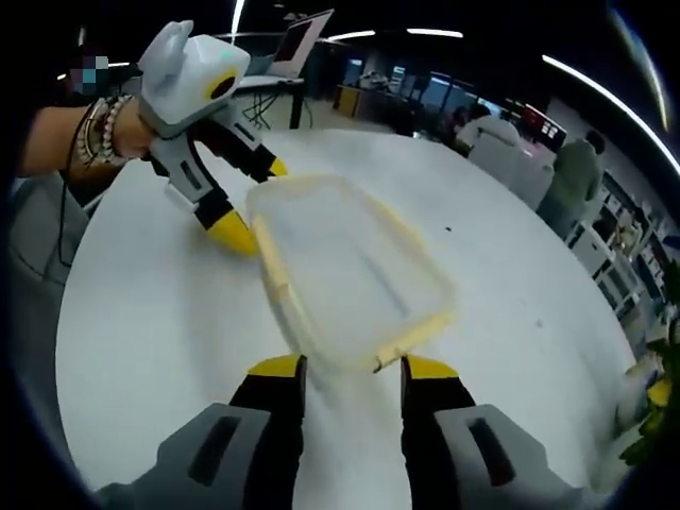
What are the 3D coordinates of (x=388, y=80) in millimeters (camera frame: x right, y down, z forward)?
(849, -3855, 3672)

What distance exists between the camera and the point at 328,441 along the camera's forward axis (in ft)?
0.388

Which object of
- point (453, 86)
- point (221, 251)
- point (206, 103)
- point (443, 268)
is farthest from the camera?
point (453, 86)

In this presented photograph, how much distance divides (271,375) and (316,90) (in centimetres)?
555.4

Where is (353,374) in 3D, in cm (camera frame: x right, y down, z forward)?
(0.3, 9.0, 15.9)

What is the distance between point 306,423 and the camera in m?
0.125

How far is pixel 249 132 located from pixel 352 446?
0.280 metres

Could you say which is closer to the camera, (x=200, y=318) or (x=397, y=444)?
(x=397, y=444)

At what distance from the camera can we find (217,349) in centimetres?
14.6

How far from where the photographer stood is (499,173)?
3.008 feet

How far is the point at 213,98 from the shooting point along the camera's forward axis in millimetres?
108

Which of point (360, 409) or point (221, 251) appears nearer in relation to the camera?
point (360, 409)

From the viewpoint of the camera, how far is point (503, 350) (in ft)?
0.646

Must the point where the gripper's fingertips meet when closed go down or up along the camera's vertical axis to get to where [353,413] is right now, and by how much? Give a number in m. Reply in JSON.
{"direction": "down", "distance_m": 0.058}

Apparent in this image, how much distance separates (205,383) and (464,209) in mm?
493

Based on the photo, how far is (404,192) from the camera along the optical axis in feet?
1.290

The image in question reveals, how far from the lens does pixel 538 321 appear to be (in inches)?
9.36

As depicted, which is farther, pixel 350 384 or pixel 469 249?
pixel 469 249

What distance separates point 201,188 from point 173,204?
0.185m

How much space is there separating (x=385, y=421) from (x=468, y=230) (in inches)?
13.21

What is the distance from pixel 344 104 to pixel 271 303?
16.916 ft

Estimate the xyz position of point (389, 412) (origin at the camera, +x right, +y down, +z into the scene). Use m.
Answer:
(0.031, 0.118, 0.141)

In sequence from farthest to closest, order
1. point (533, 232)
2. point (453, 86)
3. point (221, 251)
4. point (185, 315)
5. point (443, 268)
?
1. point (453, 86)
2. point (533, 232)
3. point (443, 268)
4. point (221, 251)
5. point (185, 315)

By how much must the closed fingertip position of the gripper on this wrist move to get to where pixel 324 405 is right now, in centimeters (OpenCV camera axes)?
(-2.9, 5.1, 1.0)

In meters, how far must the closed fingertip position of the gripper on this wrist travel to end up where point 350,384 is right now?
0.049

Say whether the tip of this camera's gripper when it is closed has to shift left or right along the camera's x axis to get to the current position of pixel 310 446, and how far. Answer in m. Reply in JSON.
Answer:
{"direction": "left", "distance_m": 0.037}

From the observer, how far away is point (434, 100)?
3.551m
